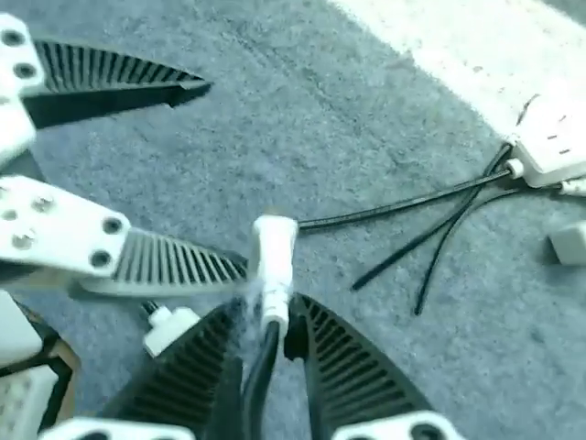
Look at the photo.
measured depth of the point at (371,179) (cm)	25.0
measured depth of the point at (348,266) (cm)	23.6
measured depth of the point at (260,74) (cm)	26.9
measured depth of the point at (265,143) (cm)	25.6
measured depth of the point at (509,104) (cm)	26.2
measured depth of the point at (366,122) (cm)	25.9
